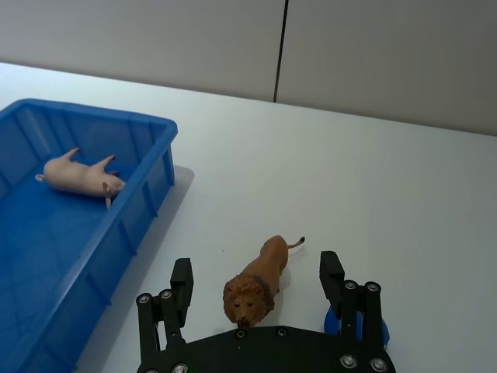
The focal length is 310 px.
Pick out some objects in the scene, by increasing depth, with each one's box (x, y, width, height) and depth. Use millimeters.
brown lion figurine: [223, 235, 81, 93]; 202 mm
blue plastic bin: [0, 99, 177, 274]; 271 mm
pink pig figurine: [35, 148, 90, 60]; 303 mm

